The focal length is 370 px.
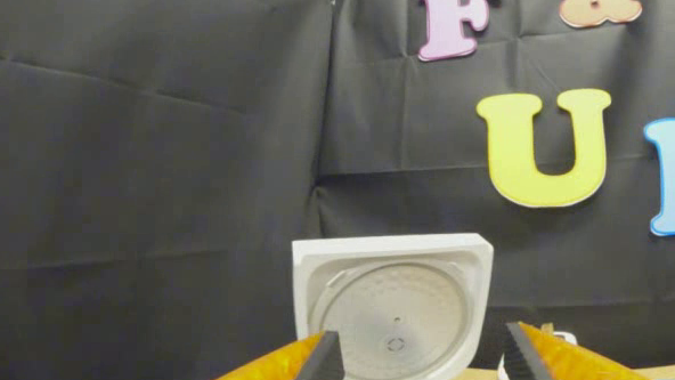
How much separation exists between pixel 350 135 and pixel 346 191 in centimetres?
20.5

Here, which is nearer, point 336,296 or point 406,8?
point 336,296

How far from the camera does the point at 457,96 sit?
95.2cm

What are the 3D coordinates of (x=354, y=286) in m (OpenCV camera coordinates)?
(0.016, 0.128, 0.410)

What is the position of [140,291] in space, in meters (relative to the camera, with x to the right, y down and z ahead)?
(-0.453, 0.256, 0.708)

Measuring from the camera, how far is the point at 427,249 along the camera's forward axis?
404mm

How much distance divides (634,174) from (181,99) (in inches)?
43.24

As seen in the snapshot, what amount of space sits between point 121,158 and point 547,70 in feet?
3.492

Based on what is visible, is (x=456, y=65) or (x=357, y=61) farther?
(x=357, y=61)

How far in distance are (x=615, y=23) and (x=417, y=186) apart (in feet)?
2.551

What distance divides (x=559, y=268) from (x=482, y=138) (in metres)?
0.429

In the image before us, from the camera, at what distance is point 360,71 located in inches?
46.73

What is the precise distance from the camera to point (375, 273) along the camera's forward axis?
1.345 ft

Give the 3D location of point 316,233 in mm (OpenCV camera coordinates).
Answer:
(-72, 161, 1188)

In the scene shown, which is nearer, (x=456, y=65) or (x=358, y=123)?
(x=456, y=65)

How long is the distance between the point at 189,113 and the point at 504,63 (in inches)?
33.49

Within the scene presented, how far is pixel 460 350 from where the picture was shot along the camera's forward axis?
45.5 centimetres

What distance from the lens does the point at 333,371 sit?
0.136 m

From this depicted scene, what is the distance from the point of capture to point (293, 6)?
3.724 ft

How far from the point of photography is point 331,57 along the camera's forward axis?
1281 millimetres

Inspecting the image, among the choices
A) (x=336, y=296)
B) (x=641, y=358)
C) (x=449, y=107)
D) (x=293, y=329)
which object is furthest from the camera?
(x=293, y=329)

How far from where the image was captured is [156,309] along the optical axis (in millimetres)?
732

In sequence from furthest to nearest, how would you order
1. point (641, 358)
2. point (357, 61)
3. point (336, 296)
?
point (357, 61) → point (641, 358) → point (336, 296)
